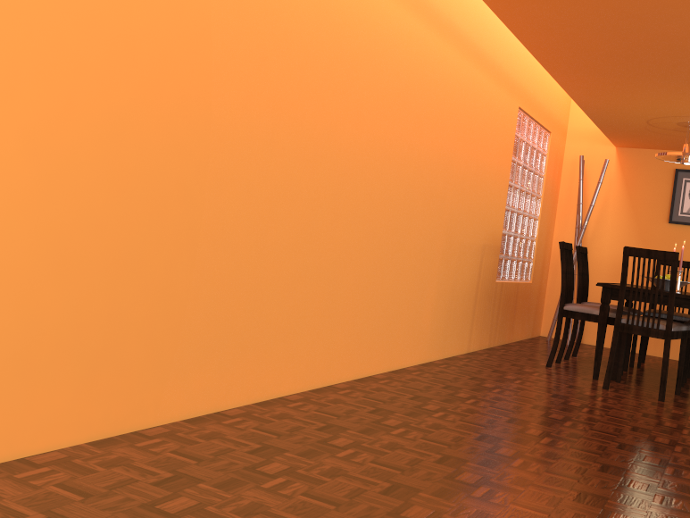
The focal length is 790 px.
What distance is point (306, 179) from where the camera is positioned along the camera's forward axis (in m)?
3.05

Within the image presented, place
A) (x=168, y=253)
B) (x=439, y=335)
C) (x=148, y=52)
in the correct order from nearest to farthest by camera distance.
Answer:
(x=148, y=52), (x=168, y=253), (x=439, y=335)

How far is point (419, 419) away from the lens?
3059 millimetres

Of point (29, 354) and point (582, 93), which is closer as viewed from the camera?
point (29, 354)

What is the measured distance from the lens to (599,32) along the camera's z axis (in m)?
3.60

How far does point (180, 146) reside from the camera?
7.68 feet

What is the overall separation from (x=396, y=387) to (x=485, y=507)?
1.55 metres

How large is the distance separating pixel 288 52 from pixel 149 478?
157 cm

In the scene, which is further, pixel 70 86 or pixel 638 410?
pixel 638 410

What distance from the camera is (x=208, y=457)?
2.19m

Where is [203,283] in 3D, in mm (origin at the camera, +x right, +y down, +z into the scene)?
(-458, 79, 2538)

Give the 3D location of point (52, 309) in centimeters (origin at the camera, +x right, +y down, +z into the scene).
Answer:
(-74, 13, 197)

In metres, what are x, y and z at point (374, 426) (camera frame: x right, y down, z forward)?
(0.10, 0.59, 2.84)

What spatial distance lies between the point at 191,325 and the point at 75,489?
789 millimetres

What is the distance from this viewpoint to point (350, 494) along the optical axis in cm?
206

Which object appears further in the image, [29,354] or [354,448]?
[354,448]

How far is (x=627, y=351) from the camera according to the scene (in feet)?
17.8

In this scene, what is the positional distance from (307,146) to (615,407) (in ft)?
6.80

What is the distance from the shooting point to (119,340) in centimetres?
222

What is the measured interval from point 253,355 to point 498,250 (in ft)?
10.1

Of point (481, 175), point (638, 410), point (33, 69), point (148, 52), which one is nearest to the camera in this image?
point (33, 69)

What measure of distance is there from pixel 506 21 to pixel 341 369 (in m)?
1.74

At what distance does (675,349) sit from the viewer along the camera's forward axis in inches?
263
